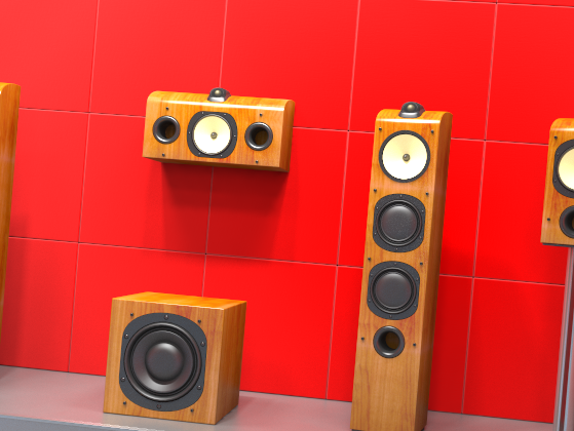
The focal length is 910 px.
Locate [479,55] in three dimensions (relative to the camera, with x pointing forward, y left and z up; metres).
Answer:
(3.30, -0.70, 0.58)

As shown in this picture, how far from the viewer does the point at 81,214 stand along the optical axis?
352cm

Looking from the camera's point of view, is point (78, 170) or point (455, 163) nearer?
point (455, 163)

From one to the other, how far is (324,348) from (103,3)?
1560 mm

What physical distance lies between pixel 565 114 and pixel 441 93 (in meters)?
0.45

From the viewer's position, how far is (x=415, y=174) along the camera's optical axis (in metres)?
2.80

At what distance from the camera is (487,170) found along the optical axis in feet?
10.8

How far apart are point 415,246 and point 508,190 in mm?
660

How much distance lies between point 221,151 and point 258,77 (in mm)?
390

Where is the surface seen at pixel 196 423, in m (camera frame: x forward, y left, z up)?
(2.80, 0.28, -0.64)

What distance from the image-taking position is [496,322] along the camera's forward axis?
3.27m

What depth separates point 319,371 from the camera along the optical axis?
11.0ft

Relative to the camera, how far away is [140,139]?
349cm

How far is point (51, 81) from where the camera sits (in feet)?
11.7

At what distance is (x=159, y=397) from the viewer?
2.82m

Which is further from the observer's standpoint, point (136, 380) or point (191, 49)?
point (191, 49)

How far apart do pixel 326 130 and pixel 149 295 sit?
0.90 m

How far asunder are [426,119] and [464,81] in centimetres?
58

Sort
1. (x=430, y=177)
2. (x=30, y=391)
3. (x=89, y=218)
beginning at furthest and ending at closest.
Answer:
(x=89, y=218)
(x=30, y=391)
(x=430, y=177)

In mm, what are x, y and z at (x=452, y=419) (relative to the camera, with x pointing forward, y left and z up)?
(3171, -582, -718)

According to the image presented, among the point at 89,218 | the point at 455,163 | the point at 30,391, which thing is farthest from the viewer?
the point at 89,218

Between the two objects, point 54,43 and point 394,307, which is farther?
point 54,43

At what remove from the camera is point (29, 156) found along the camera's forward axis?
11.7ft
